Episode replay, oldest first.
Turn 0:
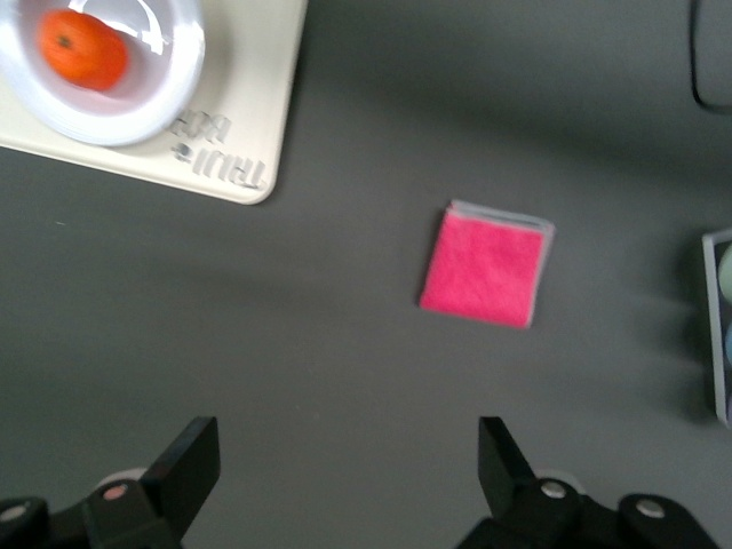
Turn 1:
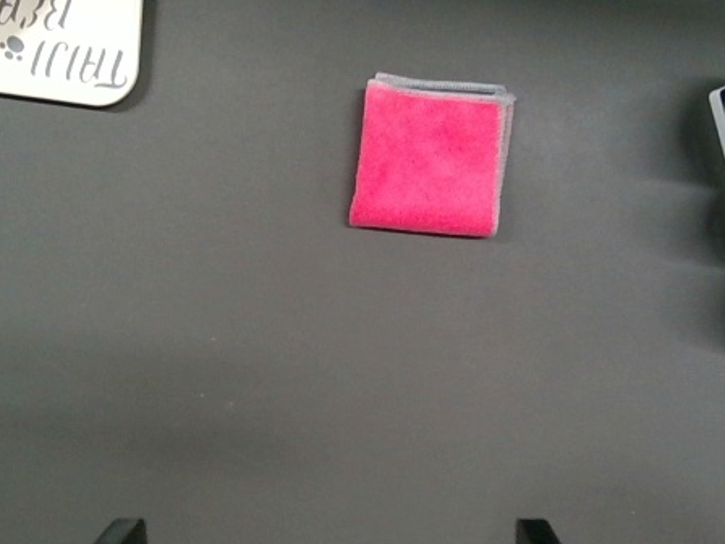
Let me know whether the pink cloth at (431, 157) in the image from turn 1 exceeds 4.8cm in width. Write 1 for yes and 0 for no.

1

